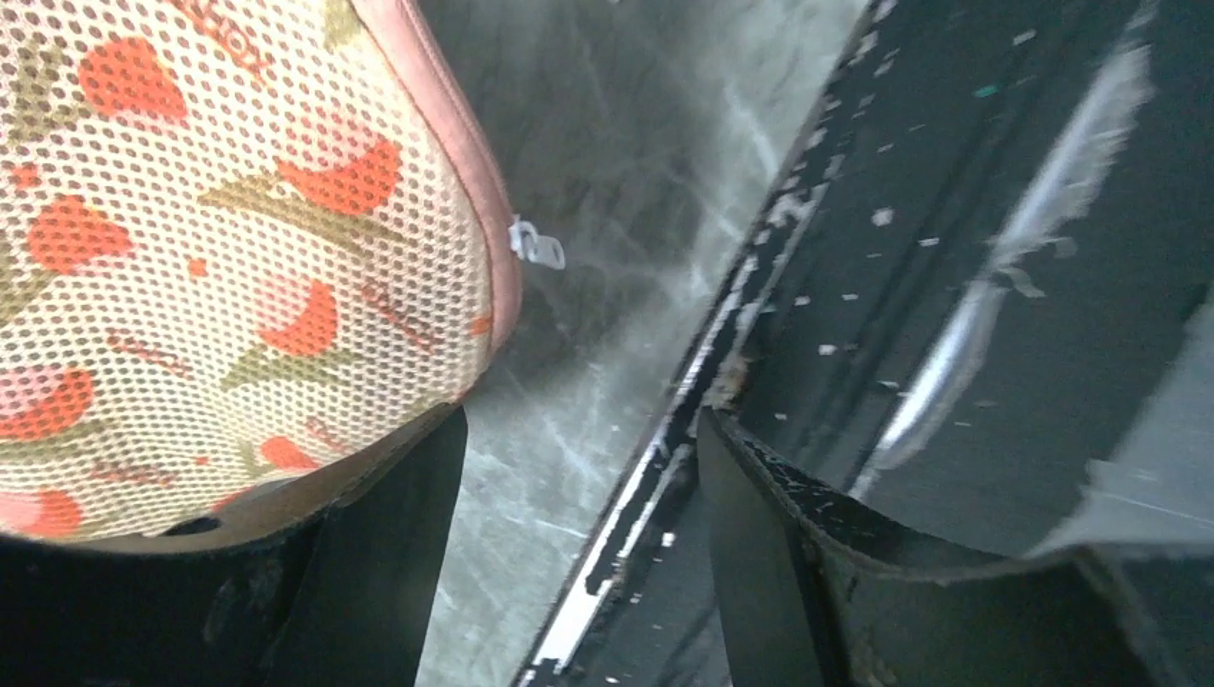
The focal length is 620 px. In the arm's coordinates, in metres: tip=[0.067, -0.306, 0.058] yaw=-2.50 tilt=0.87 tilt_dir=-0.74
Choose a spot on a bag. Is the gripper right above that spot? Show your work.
Bag: pixel (259, 261)
Spot straight below the gripper: (620, 395)
Gap right in the picture: about -0.072 m
Gap up in the picture: about 0.037 m
Picture right, in the arm's axes = (cos(yaw), sin(yaw)) = (cos(-2.50), sin(-2.50)) = (-0.801, -0.598)
Picture up, in the arm's axes = (-sin(yaw), cos(yaw)) = (0.598, -0.801)
Move = gap right * picture right + gap up * picture up = -0.072 * (-0.801, -0.598) + 0.037 * (0.598, -0.801) = (0.080, 0.013) m
Goal = tip + move = (0.067, -0.306) + (0.080, 0.013) = (0.147, -0.293) m
Length of the move = sqrt(0.080^2 + 0.013^2) = 0.081 m
Lined up (within 0.02 m)? 0.081 >= 0.02, so no
